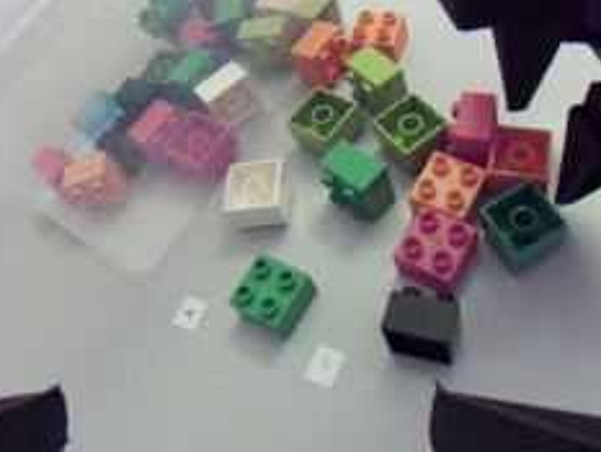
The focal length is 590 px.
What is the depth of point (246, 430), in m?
0.280
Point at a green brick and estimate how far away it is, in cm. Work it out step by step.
Location: (274, 295)
Edges: (242, 279), (305, 311)
Span in pixels = sqrt((305 - 242)^2 + (311 - 279)^2) = 71 px
Real span: about 3.5 cm
Distance from the camera = focal length * real span / span in pixels = 590 * 3.5 / 71 = 29.1 cm
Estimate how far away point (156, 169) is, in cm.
30.9
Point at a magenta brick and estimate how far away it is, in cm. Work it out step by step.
Location: (434, 254)
Edges: (403, 237), (470, 264)
Span in pixels = sqrt((470 - 403)^2 + (264 - 237)^2) = 72 px
Real span: about 3.5 cm
Distance from the camera = focal length * real span / span in pixels = 590 * 3.5 / 72 = 28.7 cm
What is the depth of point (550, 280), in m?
0.257
